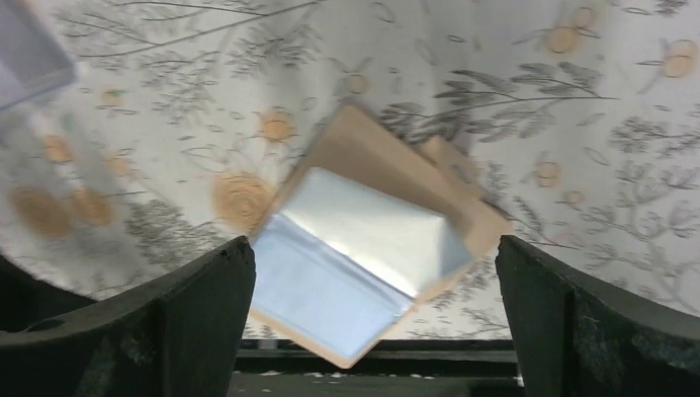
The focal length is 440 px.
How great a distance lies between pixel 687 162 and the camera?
186mm

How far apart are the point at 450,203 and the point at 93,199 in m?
0.215

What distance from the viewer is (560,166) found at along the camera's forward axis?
201 millimetres

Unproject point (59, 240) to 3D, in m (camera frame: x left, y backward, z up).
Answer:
(0.194, -0.303, -0.028)

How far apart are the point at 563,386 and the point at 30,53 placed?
260 mm

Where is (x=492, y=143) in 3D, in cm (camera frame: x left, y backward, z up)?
(-6.7, -20.2, 2.6)

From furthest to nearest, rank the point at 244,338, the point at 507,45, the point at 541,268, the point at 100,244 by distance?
the point at 244,338
the point at 100,244
the point at 507,45
the point at 541,268

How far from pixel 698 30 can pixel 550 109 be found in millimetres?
61

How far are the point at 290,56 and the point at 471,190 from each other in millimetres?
109

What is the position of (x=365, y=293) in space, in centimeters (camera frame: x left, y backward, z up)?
(-1.0, -26.1, -5.6)

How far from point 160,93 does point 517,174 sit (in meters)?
0.184

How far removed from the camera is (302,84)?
8.21 inches

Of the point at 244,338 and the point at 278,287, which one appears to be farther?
the point at 244,338

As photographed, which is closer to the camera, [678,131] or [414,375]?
[678,131]

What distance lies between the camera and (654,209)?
7.90 inches

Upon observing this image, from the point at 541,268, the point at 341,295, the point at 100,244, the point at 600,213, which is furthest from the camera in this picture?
the point at 100,244

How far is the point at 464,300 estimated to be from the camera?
25.5 cm

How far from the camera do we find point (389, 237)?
0.234 m

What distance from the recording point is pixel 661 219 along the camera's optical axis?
7.98 inches

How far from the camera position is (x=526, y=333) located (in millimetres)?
119

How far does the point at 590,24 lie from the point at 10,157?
0.321 metres

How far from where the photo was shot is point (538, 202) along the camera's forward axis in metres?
0.212

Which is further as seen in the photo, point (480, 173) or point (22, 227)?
point (22, 227)
